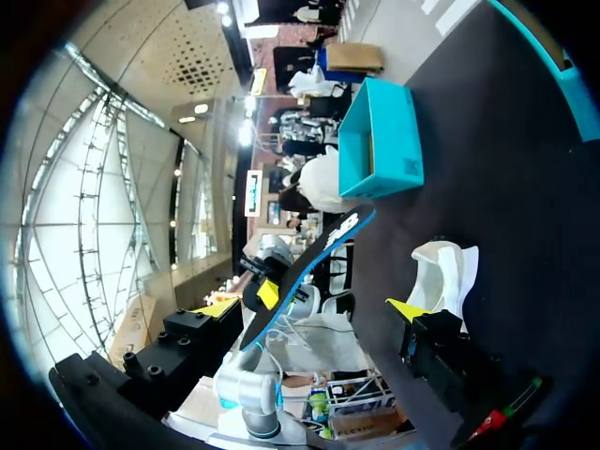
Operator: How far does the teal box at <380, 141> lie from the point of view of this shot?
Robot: Approximately 16.0 in.
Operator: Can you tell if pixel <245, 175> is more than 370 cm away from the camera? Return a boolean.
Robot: true
